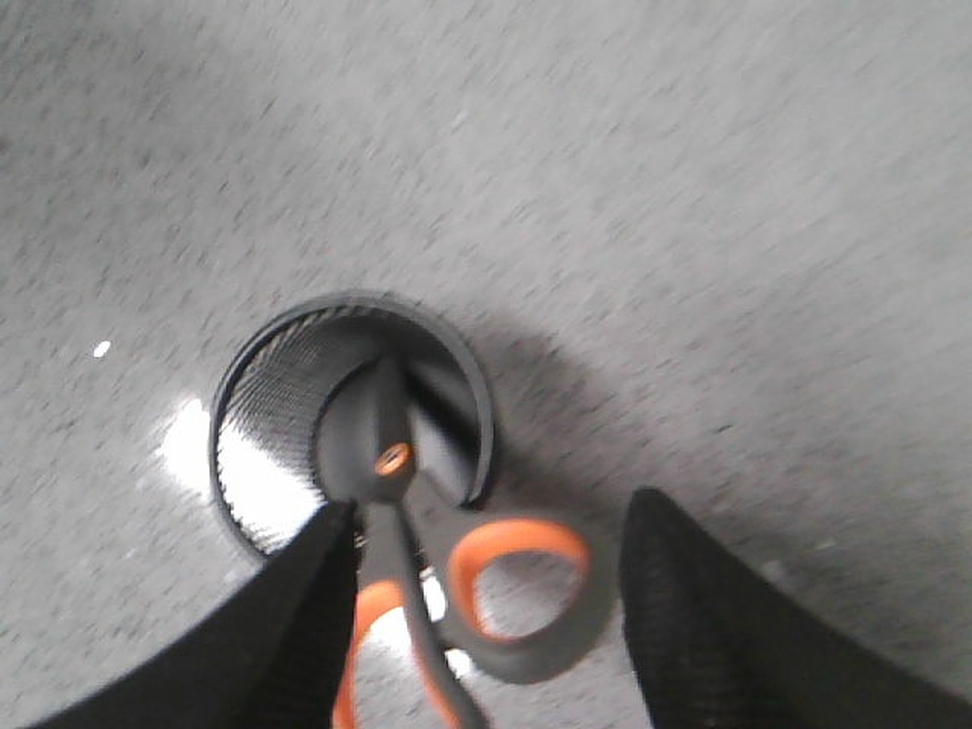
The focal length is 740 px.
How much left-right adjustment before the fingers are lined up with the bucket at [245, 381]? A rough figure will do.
Left 8 cm.
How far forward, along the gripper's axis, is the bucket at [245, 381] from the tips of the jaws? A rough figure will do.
12 cm.
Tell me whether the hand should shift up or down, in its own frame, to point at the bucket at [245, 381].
Down.
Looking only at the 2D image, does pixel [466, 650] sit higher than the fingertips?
No.
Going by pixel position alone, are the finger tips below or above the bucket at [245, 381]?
Below.
